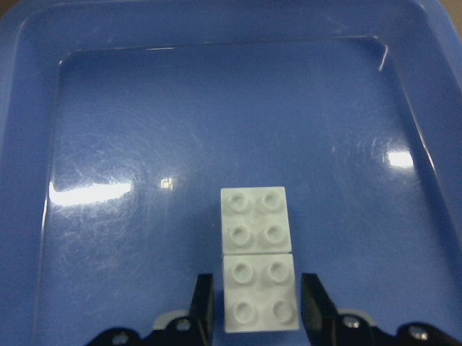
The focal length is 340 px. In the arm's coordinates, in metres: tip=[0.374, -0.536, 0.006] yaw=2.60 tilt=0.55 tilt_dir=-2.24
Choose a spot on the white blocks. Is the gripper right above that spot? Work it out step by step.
White blocks: pixel (256, 238)
Where the gripper would land: (257, 293)
Error right in the image: about -0.001 m
Error up in the image: about 0.023 m
Image right, in the arm's axes = (cos(yaw), sin(yaw)) = (cos(2.60), sin(2.60)) = (-0.857, 0.516)
Image up, in the arm's axes = (-sin(yaw), cos(yaw)) = (-0.516, -0.857)
Move = error right * image right + error up * image up = -0.001 * (-0.857, 0.516) + 0.023 * (-0.516, -0.857) = (-0.011, -0.020) m
New position = tip + move = (0.374, -0.536) + (-0.011, -0.020) = (0.363, -0.556) m
Distance to move = sqrt((-0.011)^2 + (-0.020)^2) = 0.023 m
Lined up (within 0.02 m)? 0.023 >= 0.02, so no
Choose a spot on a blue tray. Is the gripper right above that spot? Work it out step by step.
Blue tray: pixel (130, 129)
Where the gripper would land: (257, 293)
Error right in the image: about -0.069 m
Error up in the image: about 0.091 m
Image right, in the arm's axes = (cos(yaw), sin(yaw)) = (cos(2.60), sin(2.60)) = (-0.857, 0.516)
Image up, in the arm's axes = (-sin(yaw), cos(yaw)) = (-0.516, -0.857)
Move = error right * image right + error up * image up = -0.069 * (-0.857, 0.516) + 0.091 * (-0.516, -0.857) = (0.012, -0.114) m
New position = tip + move = (0.374, -0.536) + (0.012, -0.114) = (0.386, -0.650) m
Distance to move = sqrt(0.012^2 + (-0.114)^2) = 0.115 m
Lined up (within 0.02 m)? 0.115 >= 0.02, so no
